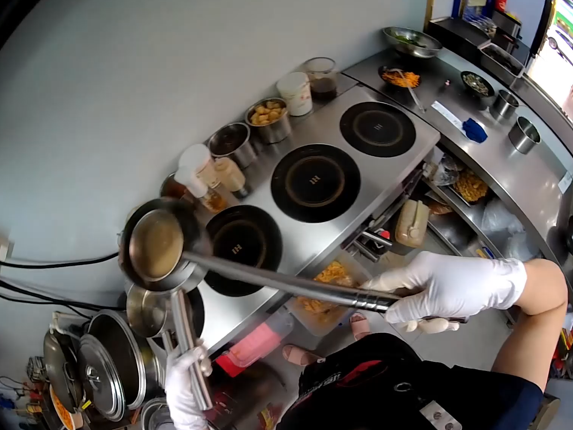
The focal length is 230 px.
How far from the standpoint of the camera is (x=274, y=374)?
111.3cm

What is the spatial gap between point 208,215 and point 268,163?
11.83 inches

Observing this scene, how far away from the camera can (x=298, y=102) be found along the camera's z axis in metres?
0.78

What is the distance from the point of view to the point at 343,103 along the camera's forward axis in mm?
863

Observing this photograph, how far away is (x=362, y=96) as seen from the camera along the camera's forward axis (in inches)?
34.53

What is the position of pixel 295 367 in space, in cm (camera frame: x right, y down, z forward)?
(4.8, 91.9, 118.2)

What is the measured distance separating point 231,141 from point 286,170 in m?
0.23

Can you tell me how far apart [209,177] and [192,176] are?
0.14 meters

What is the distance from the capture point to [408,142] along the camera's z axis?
0.71 m

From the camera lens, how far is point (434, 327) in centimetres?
16.2

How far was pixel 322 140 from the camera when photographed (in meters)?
0.81

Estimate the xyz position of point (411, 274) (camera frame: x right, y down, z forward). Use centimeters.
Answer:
(11.0, 5.2, 17.9)

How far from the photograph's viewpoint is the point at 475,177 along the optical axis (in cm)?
75.6

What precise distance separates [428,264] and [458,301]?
0.142 feet

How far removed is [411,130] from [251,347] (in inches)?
40.62

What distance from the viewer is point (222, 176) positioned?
2.046 ft

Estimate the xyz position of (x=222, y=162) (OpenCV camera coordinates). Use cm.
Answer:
(-17.6, -14.5, 61.0)

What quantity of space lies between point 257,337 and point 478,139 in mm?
1189
